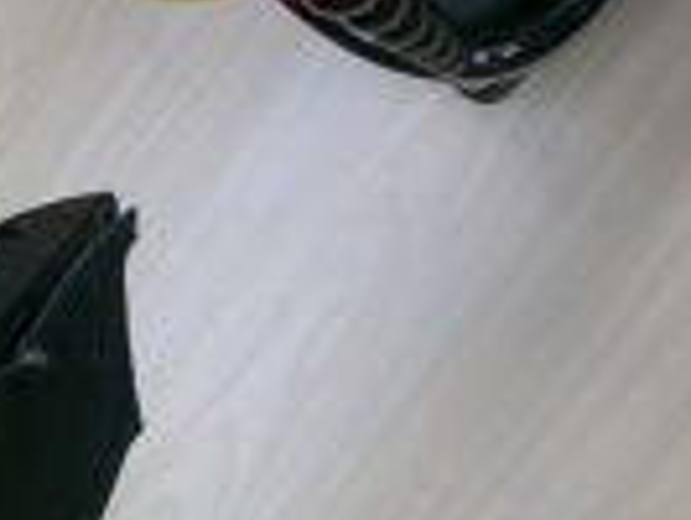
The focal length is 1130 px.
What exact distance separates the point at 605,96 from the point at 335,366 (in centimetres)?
16.0

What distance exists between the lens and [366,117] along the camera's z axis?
47.0cm

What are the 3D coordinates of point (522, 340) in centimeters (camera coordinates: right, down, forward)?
(7.4, 3.3, 46.7)

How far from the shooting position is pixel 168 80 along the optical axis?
0.486m

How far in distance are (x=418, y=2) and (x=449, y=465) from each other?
10.39 inches

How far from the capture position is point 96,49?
0.491 meters

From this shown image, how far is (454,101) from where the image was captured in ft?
1.515

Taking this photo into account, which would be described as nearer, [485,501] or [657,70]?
[657,70]

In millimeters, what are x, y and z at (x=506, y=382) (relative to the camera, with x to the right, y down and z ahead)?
(68, 50, 470)

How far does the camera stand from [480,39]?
0.359 metres

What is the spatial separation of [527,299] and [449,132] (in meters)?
0.076

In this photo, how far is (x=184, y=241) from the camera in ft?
1.615

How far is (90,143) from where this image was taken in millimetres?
496

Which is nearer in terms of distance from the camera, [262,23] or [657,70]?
[657,70]

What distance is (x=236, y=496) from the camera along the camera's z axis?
1.640ft

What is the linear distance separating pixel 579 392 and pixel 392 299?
0.283 feet

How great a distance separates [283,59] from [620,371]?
19.1 cm

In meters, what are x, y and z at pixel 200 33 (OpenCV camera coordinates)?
(-0.061, -0.097, 0.481)

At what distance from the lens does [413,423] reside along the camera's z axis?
481 millimetres

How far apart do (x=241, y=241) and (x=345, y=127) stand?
6.7 centimetres
